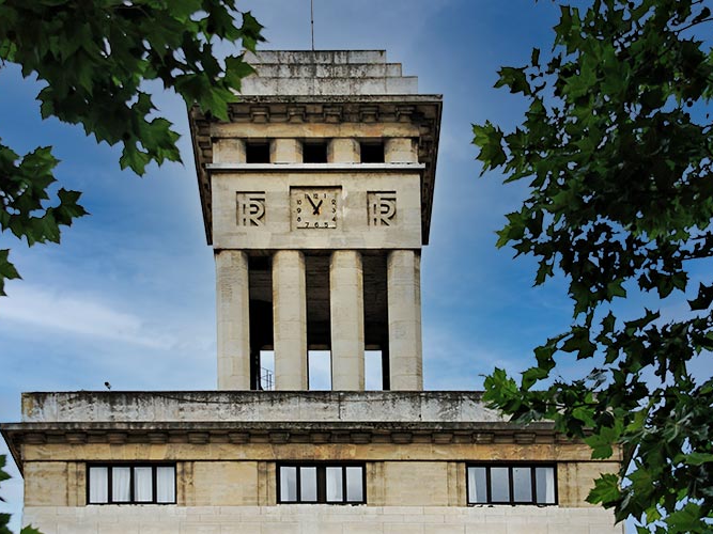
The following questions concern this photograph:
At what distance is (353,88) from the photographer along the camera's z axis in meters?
40.4

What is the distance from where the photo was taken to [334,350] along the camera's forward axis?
3837 centimetres

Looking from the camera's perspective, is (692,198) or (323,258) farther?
(323,258)

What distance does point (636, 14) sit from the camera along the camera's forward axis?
1232cm

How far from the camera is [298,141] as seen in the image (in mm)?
40178

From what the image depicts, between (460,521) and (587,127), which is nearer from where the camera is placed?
(587,127)

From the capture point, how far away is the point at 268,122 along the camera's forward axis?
40.1 meters

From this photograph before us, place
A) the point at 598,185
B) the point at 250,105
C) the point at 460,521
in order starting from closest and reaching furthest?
the point at 598,185, the point at 460,521, the point at 250,105

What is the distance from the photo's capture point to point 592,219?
37.0 feet

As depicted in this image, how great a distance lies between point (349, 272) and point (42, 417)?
1090 cm

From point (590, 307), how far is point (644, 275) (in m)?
0.61

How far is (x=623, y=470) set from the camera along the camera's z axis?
10.4 metres

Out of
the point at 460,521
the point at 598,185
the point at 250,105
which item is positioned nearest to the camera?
the point at 598,185

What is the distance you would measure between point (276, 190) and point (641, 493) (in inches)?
1178

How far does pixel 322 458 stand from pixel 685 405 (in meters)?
22.2

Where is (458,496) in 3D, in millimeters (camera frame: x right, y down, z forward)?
(2524, 5700, 32077)

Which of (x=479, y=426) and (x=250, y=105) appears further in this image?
(x=250, y=105)

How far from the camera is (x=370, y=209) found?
1572 inches

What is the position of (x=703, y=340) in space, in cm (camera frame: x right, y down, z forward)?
(317, 67, 1178)

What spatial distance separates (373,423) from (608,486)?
68.2 feet

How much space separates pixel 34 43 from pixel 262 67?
33.7 meters

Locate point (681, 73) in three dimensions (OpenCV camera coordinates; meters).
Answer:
(3.04, -1.81, 12.07)

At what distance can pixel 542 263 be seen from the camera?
12064 millimetres
